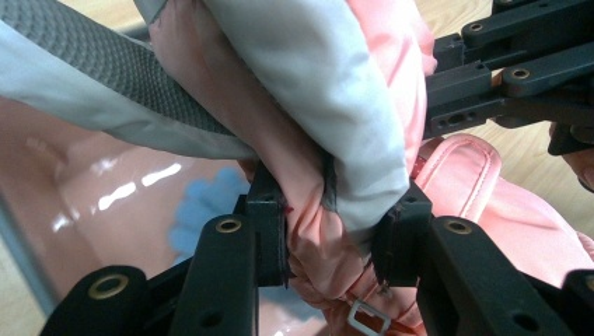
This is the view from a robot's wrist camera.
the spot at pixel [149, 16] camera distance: 3 in
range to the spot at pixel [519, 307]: 2 in
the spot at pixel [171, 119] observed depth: 3 in
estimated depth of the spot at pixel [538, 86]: 4 in
